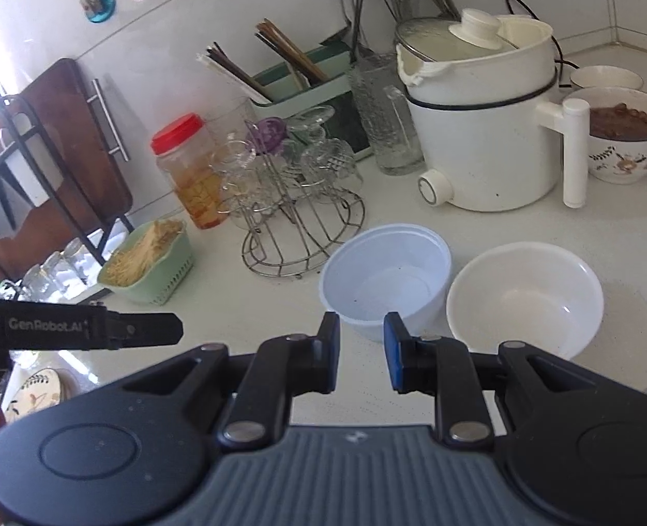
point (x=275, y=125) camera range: 0.45 m
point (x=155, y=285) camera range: 0.46 m
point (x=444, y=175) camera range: 0.39 m
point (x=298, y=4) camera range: 0.51 m
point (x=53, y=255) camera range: 0.58 m
